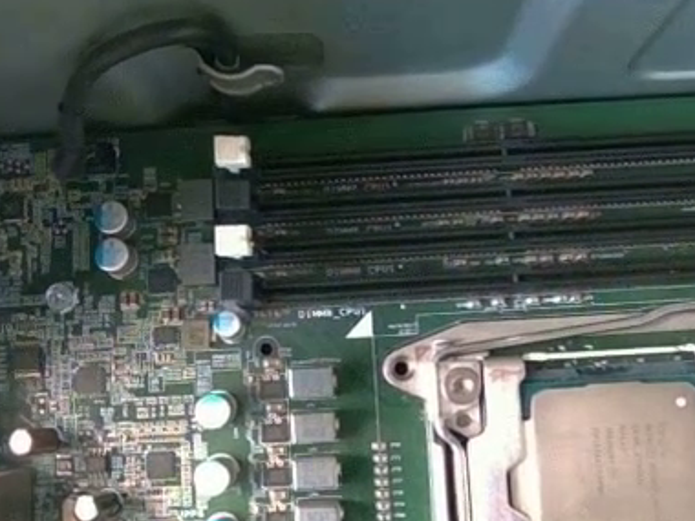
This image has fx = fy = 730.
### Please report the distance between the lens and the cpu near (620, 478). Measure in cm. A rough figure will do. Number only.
16

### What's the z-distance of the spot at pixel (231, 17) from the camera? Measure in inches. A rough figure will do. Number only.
6

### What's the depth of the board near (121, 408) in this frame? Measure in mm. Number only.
171

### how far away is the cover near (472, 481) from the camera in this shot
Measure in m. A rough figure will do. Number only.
0.16

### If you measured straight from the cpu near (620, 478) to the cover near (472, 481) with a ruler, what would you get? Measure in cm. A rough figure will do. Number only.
3

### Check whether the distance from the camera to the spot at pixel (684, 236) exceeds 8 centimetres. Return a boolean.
true

